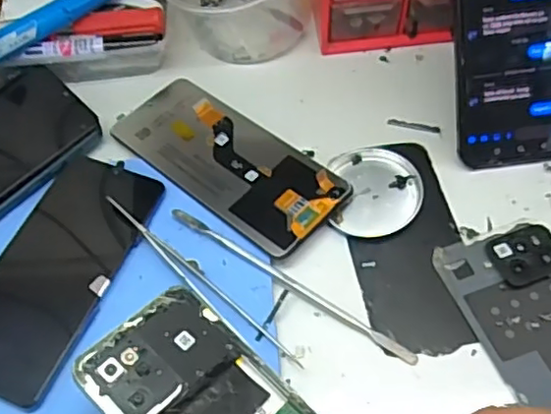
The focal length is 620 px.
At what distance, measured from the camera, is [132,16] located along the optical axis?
0.466 metres

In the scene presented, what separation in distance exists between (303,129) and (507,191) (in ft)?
0.464

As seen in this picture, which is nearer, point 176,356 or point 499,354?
point 176,356

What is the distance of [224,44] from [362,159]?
0.155 m

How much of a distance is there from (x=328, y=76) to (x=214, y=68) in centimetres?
8.7

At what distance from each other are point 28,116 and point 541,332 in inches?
15.29

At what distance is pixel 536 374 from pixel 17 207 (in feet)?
1.070

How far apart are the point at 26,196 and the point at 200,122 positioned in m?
0.127

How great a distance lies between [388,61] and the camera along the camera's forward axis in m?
0.475

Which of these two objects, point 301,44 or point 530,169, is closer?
point 530,169

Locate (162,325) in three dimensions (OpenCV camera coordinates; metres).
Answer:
(-0.058, 0.061, 0.312)

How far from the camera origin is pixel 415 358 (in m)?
0.342

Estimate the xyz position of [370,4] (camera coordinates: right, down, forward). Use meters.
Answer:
(0.068, -0.144, 0.450)

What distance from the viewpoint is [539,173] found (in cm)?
40.9

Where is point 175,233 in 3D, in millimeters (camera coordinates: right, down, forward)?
(-63, 17, 381)

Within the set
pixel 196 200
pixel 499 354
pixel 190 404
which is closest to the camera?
pixel 190 404

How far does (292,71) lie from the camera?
0.472m

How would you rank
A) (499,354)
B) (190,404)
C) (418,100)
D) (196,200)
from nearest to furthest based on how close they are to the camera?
(190,404)
(499,354)
(196,200)
(418,100)

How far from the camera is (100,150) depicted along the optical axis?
42.9 cm

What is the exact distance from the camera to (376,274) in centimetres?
37.2

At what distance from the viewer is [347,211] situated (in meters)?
0.398

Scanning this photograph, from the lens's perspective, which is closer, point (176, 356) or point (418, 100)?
point (176, 356)

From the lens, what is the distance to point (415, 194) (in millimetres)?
396
